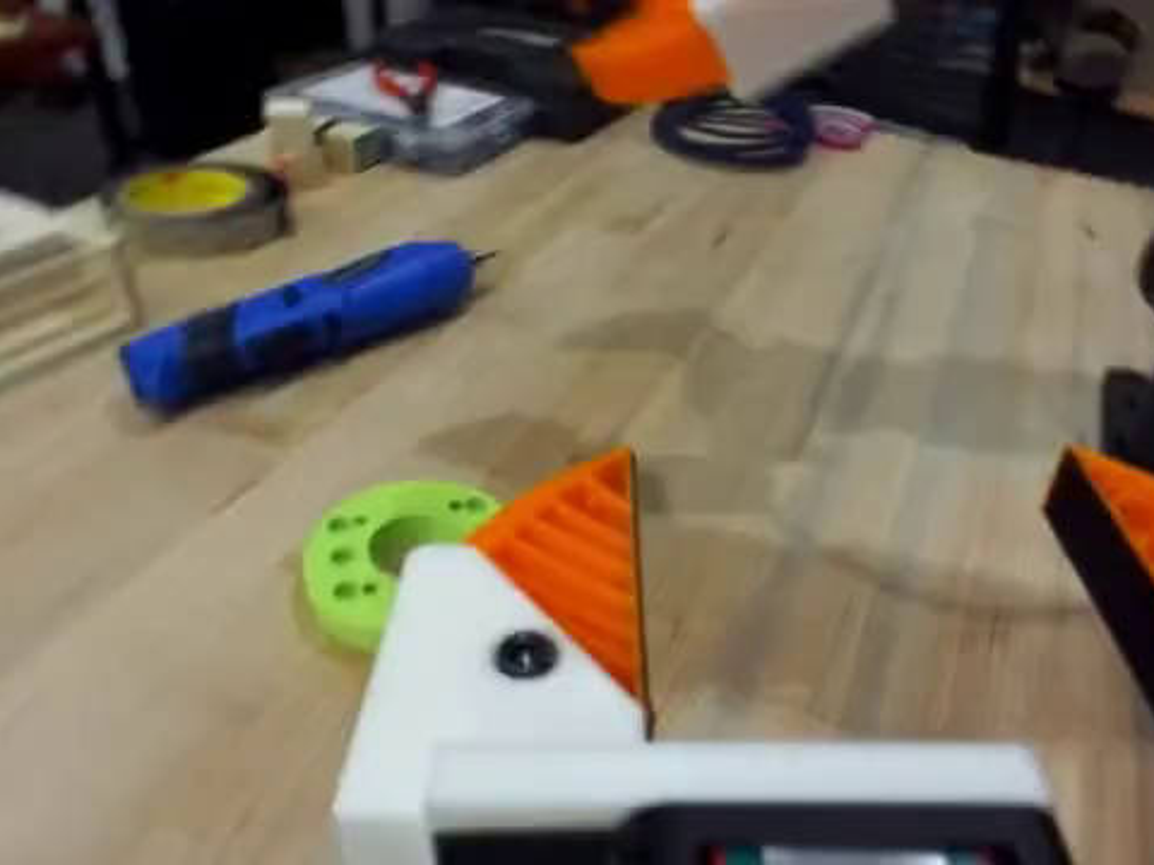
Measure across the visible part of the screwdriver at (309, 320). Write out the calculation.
Real span ≈ 4.6 cm
Edge pixels: (295, 281), (324, 362)
Span in pixels = sqrt((324 - 295)^2 + (362 - 281)^2) = 86 px
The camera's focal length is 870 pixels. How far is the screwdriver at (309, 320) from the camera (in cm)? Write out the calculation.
Distance from the camera = focal length * real span / span in pixels = 870 * 4.6 / 86 = 46.5 cm
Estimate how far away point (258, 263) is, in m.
0.579
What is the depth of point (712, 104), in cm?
88.1
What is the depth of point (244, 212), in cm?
58.0
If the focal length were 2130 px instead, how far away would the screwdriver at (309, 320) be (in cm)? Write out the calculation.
Distance from the camera = focal length * real span / span in pixels = 2130 * 4.6 / 86 = 113.9 cm
